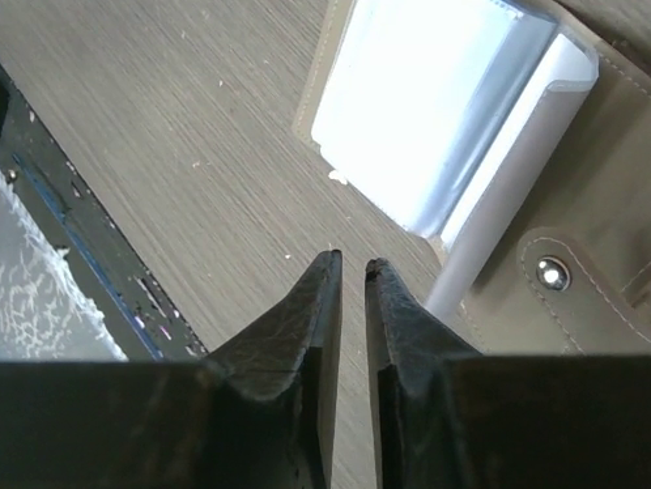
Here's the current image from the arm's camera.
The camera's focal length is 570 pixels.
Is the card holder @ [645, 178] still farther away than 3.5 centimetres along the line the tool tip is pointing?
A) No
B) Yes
A) No
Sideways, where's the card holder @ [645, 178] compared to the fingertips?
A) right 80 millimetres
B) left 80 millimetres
A) right 80 millimetres
